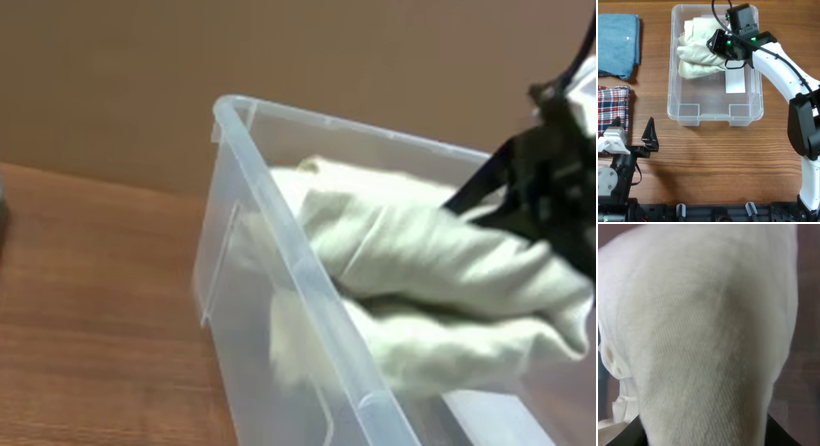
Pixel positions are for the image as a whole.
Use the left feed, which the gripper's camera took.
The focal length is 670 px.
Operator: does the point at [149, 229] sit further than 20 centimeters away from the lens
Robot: Yep.
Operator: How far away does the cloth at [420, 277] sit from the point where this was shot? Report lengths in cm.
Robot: 35.0 centimeters.
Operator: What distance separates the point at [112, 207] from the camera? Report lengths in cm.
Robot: 56.0 centimeters.
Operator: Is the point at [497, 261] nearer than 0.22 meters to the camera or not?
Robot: Nope.
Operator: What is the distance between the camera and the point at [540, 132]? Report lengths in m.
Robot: 0.367 meters.
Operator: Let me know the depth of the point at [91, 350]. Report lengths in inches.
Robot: 15.2 inches.
